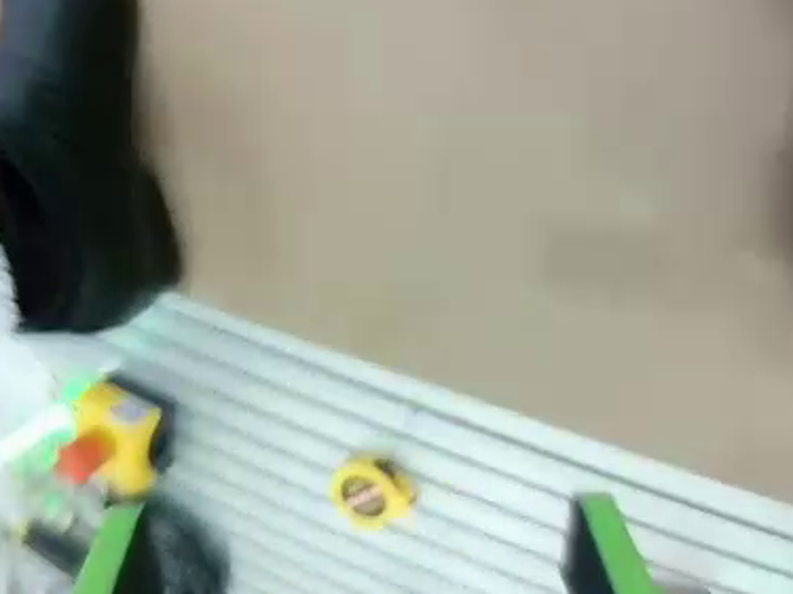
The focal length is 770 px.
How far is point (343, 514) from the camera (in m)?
0.626
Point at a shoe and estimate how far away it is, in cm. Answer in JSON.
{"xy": [68, 191], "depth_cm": 34.7}
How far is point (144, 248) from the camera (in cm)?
39.3
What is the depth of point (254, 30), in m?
0.362
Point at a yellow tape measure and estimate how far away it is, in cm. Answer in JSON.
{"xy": [371, 487], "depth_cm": 57.8}
